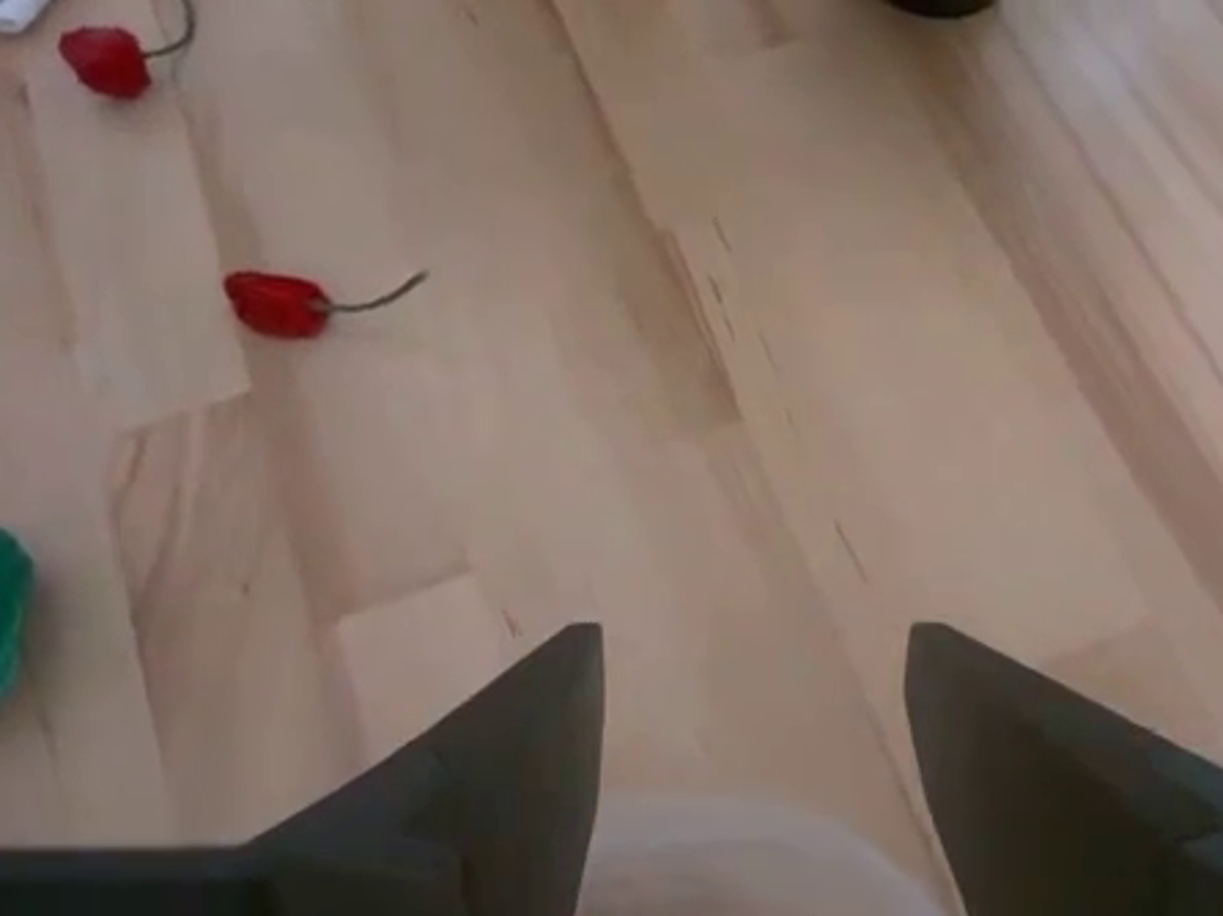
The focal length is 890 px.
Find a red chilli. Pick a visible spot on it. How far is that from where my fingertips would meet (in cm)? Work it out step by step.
Where the fingertips would meet: pixel (767, 650), depth ≈ 10.9 cm
Red chilli: pixel (102, 53), depth ≈ 29.5 cm
Ahead = object depth - fingertip depth = 29.5 - 10.9 = 18.6 cm
Right of the fingertips ≈ -20.4 cm
Down from the fingertips ≈ -16.8 cm
Straight-line distance = √(ahead² + right² + down²) = √(18.6² + (-20.4)² + (-16.8)²) = 32.3 cm
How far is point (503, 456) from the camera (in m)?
0.274
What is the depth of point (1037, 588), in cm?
27.0
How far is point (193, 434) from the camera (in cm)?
26.9
